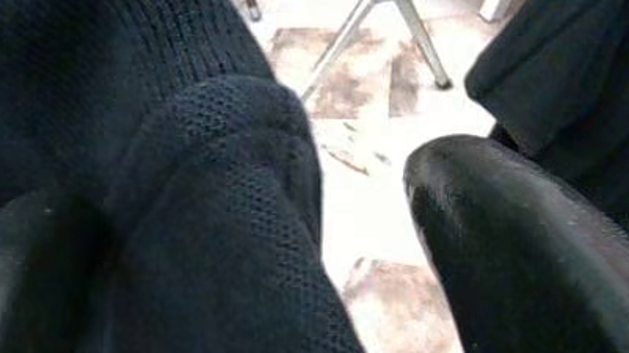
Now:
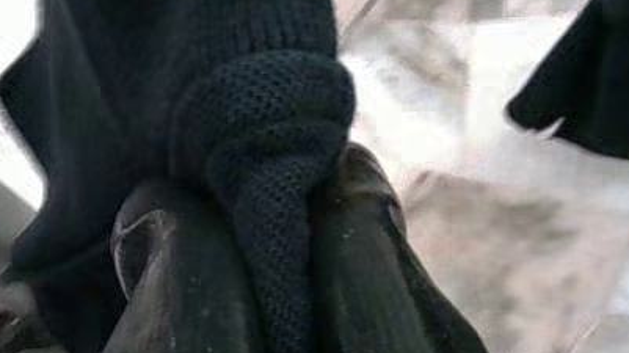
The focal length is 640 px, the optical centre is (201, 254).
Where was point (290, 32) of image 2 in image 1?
moved
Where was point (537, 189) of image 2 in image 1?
hidden
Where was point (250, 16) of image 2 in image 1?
moved
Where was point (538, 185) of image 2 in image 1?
hidden
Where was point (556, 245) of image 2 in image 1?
hidden
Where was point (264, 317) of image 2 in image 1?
moved
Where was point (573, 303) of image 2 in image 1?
out of view
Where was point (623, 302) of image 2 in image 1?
out of view
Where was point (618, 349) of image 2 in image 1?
out of view
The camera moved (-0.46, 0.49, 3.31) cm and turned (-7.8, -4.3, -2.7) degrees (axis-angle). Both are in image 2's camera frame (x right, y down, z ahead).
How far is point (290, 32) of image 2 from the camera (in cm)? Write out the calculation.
Same point in image 1: it moved, so can't triangulate
Depth ≈ 6.8 cm
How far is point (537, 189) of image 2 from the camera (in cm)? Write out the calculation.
Same point in image 1: hidden, so can't triangulate
Depth ≈ 97.3 cm
